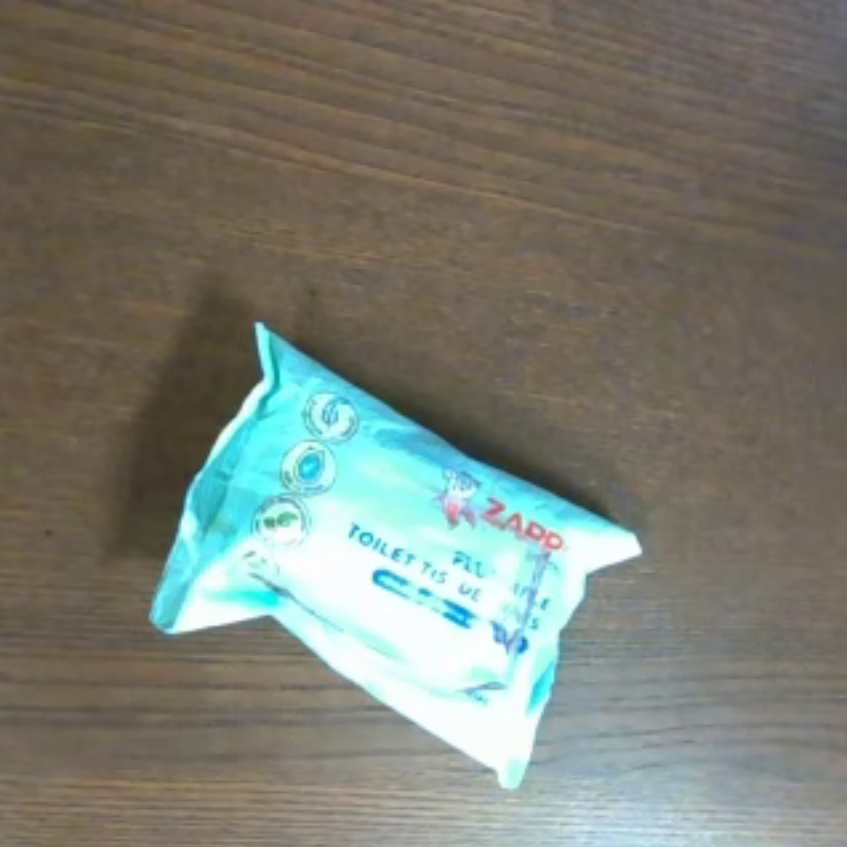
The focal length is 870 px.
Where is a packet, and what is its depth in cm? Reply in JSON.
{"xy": [419, 560], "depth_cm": 22.2}
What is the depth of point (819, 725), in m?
0.292
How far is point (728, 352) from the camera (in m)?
0.270
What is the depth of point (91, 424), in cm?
23.4
